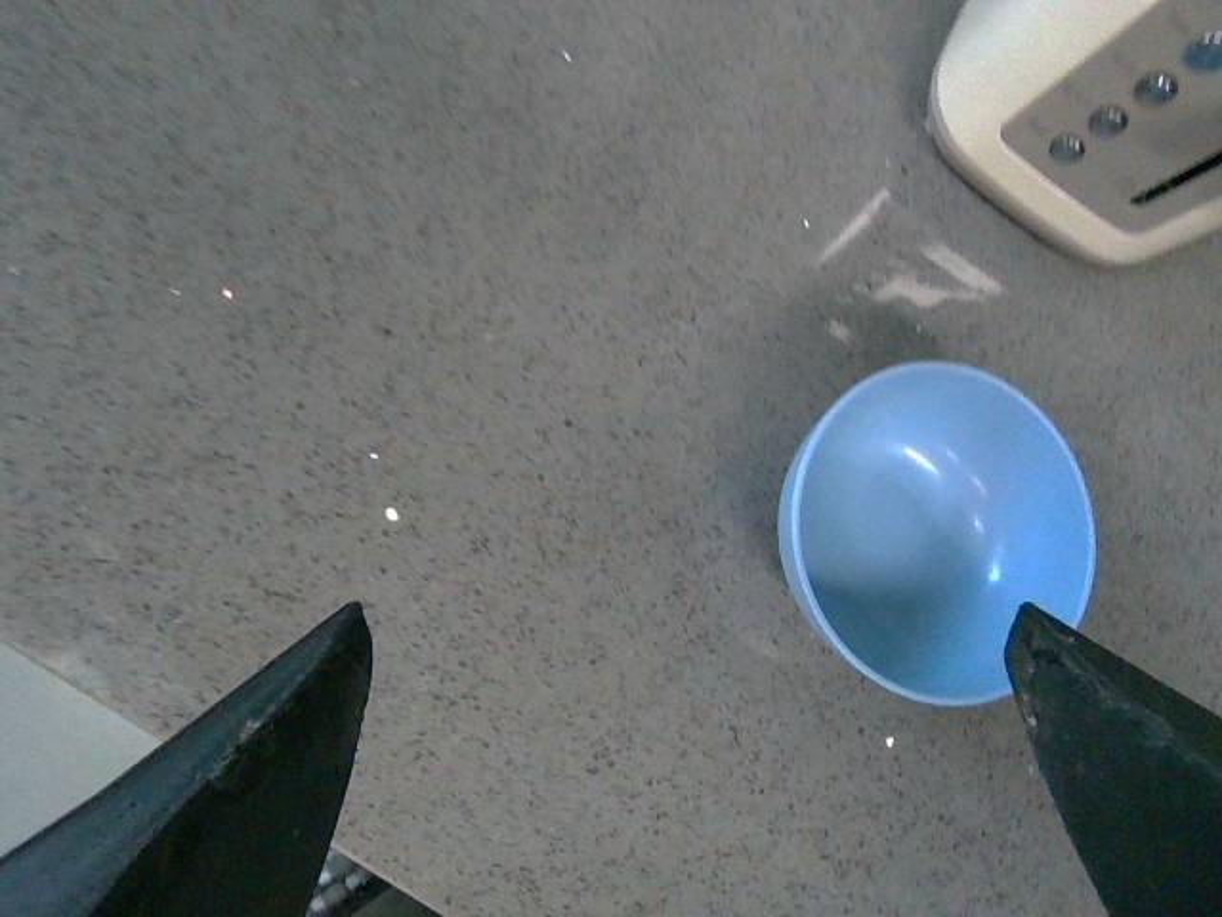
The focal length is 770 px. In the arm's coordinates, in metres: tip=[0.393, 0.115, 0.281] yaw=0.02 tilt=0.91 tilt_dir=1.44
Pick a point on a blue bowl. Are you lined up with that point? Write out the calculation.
Blue bowl: at (936, 501)
Spot straight below the gripper: (513, 720)
Gap right in the picture ≈ 0.175 m
Gap up in the picture ≈ 0.094 m
Picture right, in the arm's axes = (cos(yaw), sin(yaw)) = (cos(0.02), sin(0.02)) = (1.000, 0.020)
Picture up, in the arm's axes = (-sin(yaw), cos(yaw)) = (-0.020, 1.000)
Move = gap right * picture right + gap up * picture up = 0.175 * (1.000, 0.020) + 0.094 * (-0.020, 1.000) = (0.173, 0.098) m
New position = tip + move = (0.393, 0.115) + (0.173, 0.098) = (0.566, 0.213) m
Distance to move = sqrt(0.173^2 + 0.098^2) = 0.199 m
Lined up (within 0.02 m)? 0.199 >= 0.02, so no
